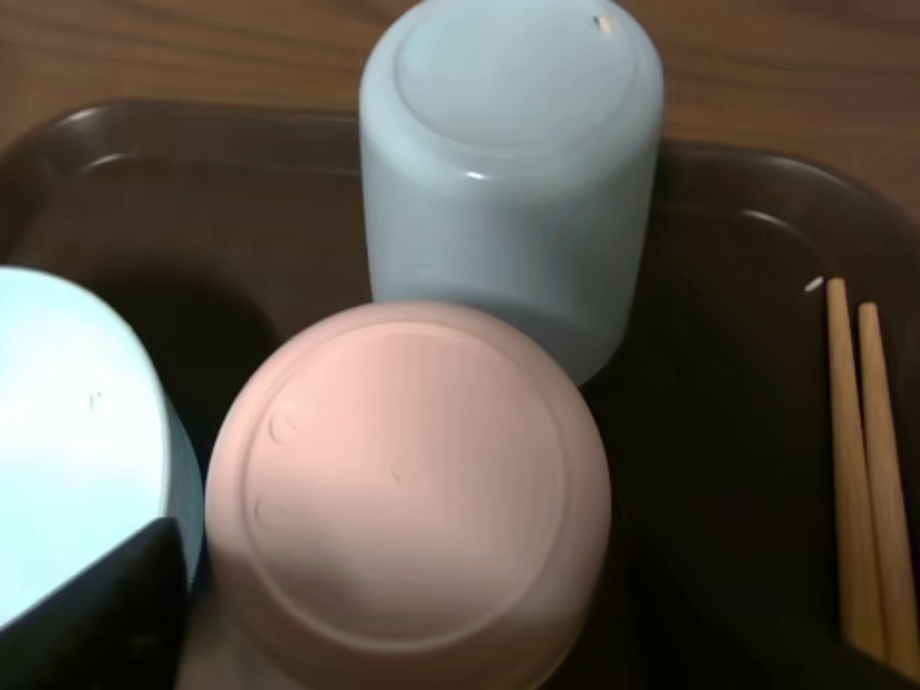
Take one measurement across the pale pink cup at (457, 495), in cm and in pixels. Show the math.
True size ≈ 5.4 cm
Endpoints: (207, 493), (608, 497)
Size in pixels = sqrt((608 - 207)^2 + (497 - 493)^2) = 401 px
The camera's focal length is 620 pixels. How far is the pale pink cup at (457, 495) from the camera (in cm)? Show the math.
Depth = focal length * true size / size in pixels = 620 * 5.4 / 401 = 8.3 cm
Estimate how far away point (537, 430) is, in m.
0.08
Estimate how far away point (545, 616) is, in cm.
7.5
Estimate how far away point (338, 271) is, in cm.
19.8
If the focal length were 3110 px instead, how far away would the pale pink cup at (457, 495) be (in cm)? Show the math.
Depth = focal length * true size / size in pixels = 3110 * 5.4 / 401 = 41.9 cm
